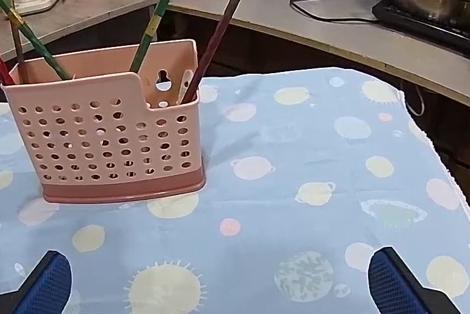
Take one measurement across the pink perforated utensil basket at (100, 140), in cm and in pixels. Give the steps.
Physical size ≈ 15.9 cm
Opposite edges: (97, 49), (114, 201)
Size in the image = √((114 - 97)² + (201 - 49)²) = 153 px
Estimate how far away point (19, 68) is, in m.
0.329
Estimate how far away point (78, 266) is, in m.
0.315
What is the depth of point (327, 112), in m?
0.476
